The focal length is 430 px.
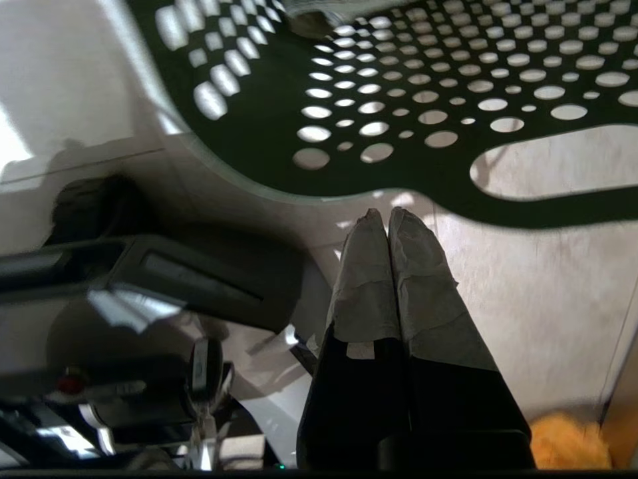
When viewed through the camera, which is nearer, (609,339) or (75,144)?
(75,144)

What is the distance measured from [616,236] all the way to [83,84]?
0.747 meters

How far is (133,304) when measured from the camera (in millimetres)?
403

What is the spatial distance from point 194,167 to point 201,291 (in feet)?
0.645

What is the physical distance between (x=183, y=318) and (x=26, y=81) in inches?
12.99

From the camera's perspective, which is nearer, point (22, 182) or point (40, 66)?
point (40, 66)

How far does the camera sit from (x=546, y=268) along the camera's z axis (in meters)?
0.666

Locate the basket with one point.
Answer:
(456, 87)

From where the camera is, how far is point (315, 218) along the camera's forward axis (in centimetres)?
60.9

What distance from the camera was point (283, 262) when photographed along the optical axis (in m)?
0.589

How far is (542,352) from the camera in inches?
31.22

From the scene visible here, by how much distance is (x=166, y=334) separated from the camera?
43.2cm

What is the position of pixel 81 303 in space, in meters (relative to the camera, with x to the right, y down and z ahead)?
(-0.214, 0.058, 0.402)

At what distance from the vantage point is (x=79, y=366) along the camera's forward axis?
18.13 inches

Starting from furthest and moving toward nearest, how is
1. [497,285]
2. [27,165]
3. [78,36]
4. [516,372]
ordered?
[516,372]
[497,285]
[27,165]
[78,36]

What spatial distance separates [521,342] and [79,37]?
0.806 metres

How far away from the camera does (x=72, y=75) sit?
0.495 metres

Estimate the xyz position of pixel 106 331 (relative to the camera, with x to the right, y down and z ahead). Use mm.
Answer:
(-205, 88, 429)
